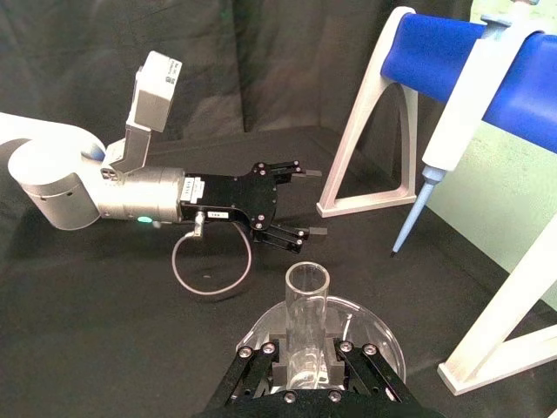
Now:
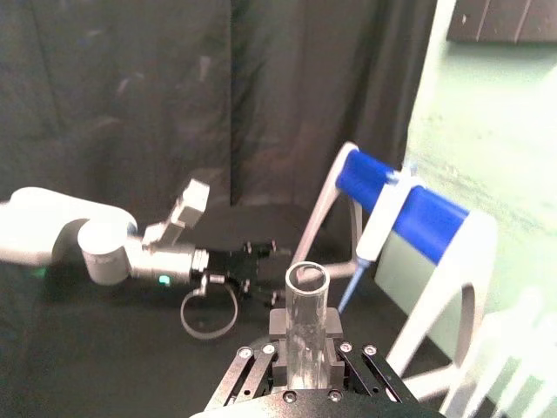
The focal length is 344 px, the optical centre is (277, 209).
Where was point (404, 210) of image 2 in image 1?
[507, 81]
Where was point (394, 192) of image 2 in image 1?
[494, 49]
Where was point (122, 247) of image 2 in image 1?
[74, 175]
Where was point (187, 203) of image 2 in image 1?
[142, 86]
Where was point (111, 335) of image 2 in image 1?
[91, 295]
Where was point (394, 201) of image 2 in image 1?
[494, 67]
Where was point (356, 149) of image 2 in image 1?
[411, 12]
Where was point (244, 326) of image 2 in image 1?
[262, 277]
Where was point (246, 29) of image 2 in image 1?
out of view
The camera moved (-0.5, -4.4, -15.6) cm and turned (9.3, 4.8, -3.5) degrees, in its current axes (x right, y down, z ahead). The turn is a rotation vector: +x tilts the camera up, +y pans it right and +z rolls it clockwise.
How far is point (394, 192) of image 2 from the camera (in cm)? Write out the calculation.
In image 1: (494, 49)
Lens distortion: small
Without the rotation = (494, 49) rotated by (-9.3, -4.8, 3.5) degrees = (452, 129)
Parallax in y = 129 - 192 = -63 px
Pixels from centre = 129 - 209 = -80 px
Depth = (focal length * move down - pixels from centre * move ahead) / parallax = (344 * (-4.4) - (-80) * (-15.6)) / (-63) = (-1513.6 - 1248) / (-63) = -2761.6 / (-63) = 43.8 cm
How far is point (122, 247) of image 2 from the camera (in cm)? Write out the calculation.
In image 1: (74, 175)
Lens distortion: small
Without the rotation = (74, 175) rotated by (-9.3, -4.8, 3.5) degrees = (35, 217)
Parallax in x = 35 - 122 = -87 px
Pixels from centre = 35 - 277 = -242 px
Depth = (focal length * move right - pixels from centre * move ahead) / parallax = (344 * (-0.5) - (-242) * (-15.6)) / (-87) = (-172 - 3775.2) / (-87) = -3947.2 / (-87) = 45.4 cm
